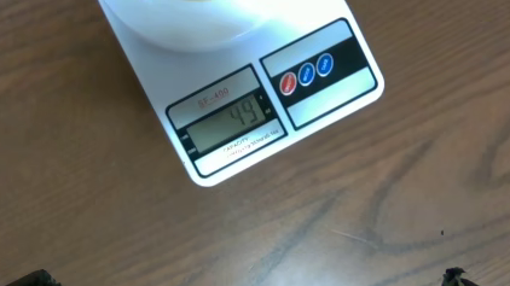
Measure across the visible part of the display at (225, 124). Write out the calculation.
Real size ≈ 5.1 cm
Edges: (192, 141), (259, 107)
Apparent size = √((259 - 192)² + (141 - 107)²) = 75 px
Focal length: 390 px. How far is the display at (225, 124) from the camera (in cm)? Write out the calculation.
Distance = focal length × real size / apparent size = 390 × 5.1 / 75 = 26.5 cm
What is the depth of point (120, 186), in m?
0.284
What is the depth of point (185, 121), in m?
0.267
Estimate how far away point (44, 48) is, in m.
0.290
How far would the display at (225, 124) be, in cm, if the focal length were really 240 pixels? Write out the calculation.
Distance = focal length × real size / apparent size = 240 × 5.1 / 75 = 16.3 cm
